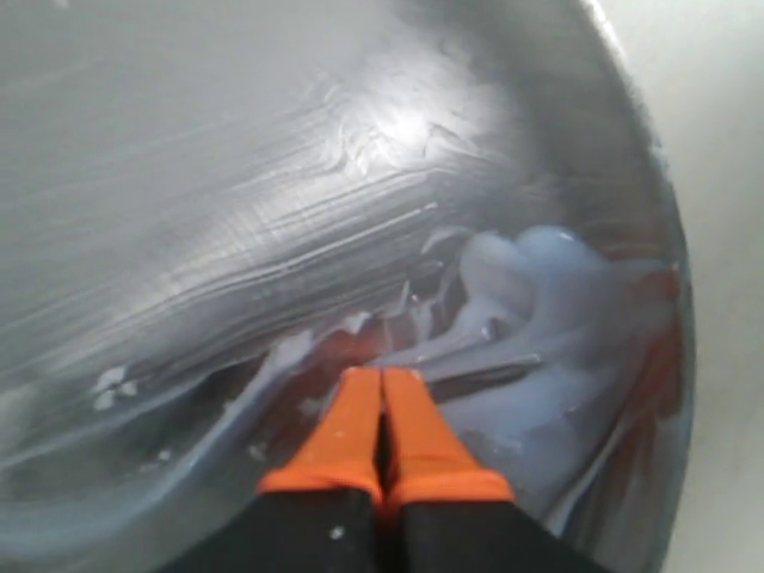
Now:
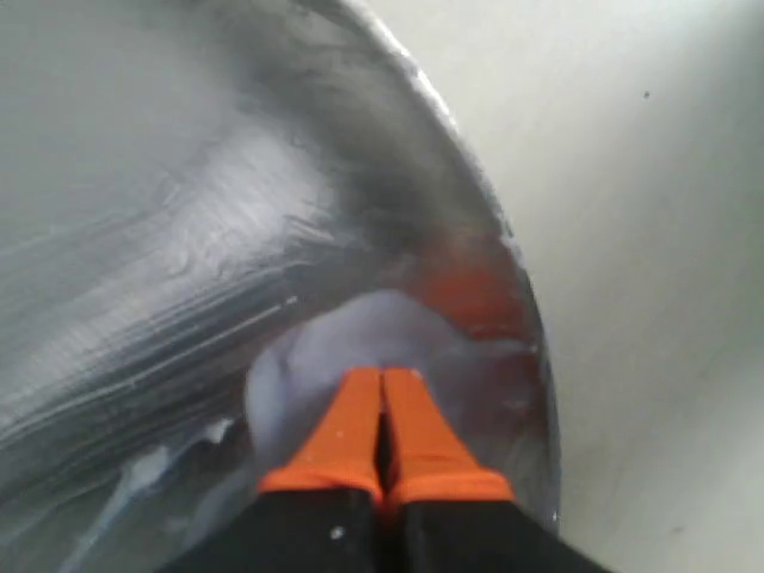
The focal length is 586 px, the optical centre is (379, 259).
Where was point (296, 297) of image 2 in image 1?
[435, 203]
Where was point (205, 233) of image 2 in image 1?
[357, 133]
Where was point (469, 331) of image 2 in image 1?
[603, 250]
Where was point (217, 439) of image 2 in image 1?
[354, 331]
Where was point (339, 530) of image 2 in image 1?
on the gripper
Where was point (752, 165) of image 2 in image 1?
out of view
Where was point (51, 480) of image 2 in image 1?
[209, 349]
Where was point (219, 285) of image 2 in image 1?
[365, 184]
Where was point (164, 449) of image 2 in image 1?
[307, 333]
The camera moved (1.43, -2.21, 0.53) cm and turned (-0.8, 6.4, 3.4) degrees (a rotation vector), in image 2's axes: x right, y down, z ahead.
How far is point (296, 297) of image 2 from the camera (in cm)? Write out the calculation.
In image 1: (435, 203)
Lens distortion: small
With the camera's turn undone = (435, 203) rotated by (0.8, -6.4, -3.4) degrees = (366, 194)
Disparity in y = 194 − 297 = -103 px
Pixels from centre = 194 − 259 = -65 px
Depth = (focal length × move down − pixels from centre × move ahead) ÷ disparity = (586 × (-2.21) − (-65) × 0.53) ÷ (-103) = (-1295.06 − (-34.45)) ÷ (-103) = -1260.61 ÷ (-103) = 12.2 cm
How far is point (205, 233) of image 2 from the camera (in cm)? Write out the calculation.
In image 1: (357, 133)
Lens distortion: small
With the camera's turn undone = (357, 133) rotated by (0.8, -6.4, -3.4) degrees = (283, 126)
Disparity in y = 126 − 233 = -107 px
Pixels from centre = 126 − 259 = -133 px
Depth = (focal length × move down − pixels from centre × move ahead) ÷ disparity = (586 × (-2.21) − (-133) × 0.53) ÷ (-107) = (-1295.06 − (-70.49)) ÷ (-107) = -1224.57 ÷ (-107) = 11.4 cm
